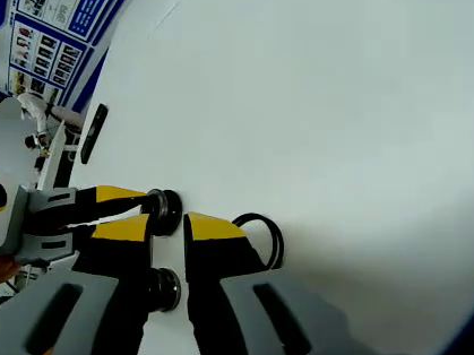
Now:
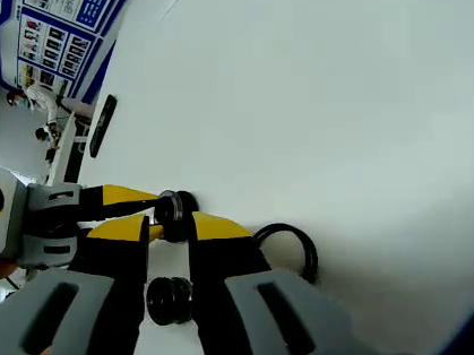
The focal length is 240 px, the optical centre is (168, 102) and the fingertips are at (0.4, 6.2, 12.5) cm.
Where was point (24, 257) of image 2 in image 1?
[22, 252]
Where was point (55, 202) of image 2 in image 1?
[54, 204]
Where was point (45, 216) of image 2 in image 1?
[44, 217]
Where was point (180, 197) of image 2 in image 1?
[166, 195]
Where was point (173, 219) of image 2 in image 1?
[159, 214]
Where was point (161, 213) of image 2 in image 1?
[148, 209]
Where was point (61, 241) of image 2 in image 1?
[58, 237]
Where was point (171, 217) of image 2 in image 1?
[157, 213]
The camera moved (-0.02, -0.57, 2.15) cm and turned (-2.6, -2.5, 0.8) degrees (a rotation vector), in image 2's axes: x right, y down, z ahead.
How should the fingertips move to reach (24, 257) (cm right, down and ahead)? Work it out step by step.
Same point in image 1: (22, 252)
Lens distortion: too large to triangulate
Depth ≈ 14.0 cm
Right of the camera ≈ -11.9 cm
Down from the camera ≈ 12.8 cm
From the fingertips = (right, down, depth) - fingertips = (-11.9, 12.8, 14.0) - (0.4, 6.2, 12.5) = (-12.3, 6.6, 1.5) cm
Would the fingertips close on that exact spot? no
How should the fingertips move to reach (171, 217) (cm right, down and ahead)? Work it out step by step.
Same point in image 1: (157, 213)
Lens distortion: too large to triangulate
Depth ≈ 16.7 cm
Right of the camera ≈ 0.2 cm
Down from the camera ≈ 8.8 cm
From the fingertips = (right, down, depth) - fingertips = (0.2, 8.8, 16.7) - (0.4, 6.2, 12.5) = (-0.2, 2.6, 4.2) cm
Would the fingertips close on that exact spot? no
